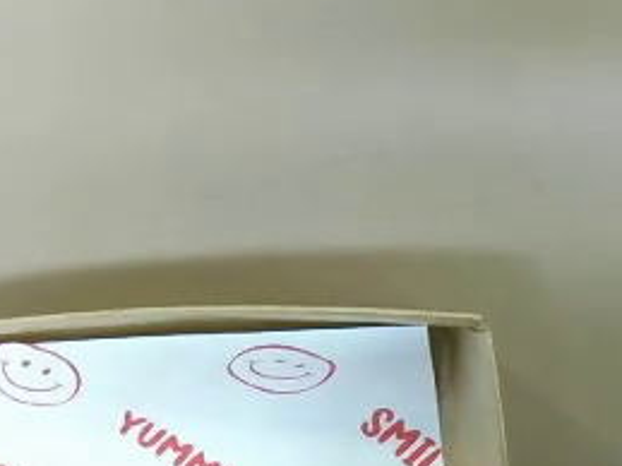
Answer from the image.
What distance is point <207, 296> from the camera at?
About 0.159 m.
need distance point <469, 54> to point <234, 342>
About 0.061 m.
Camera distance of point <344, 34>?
About 0.145 m.
